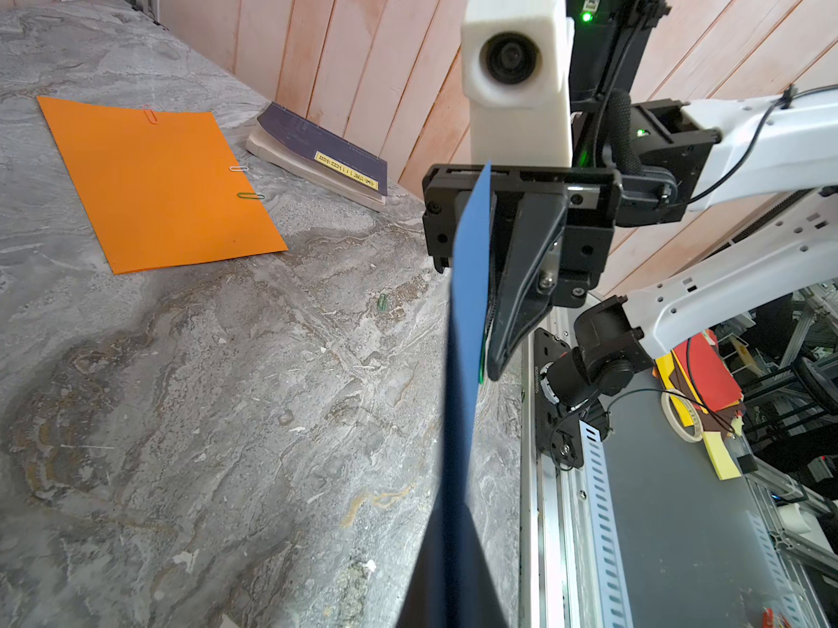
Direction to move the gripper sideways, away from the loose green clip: right.
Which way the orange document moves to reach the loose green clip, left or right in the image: right.
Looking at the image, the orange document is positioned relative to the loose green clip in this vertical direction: up.
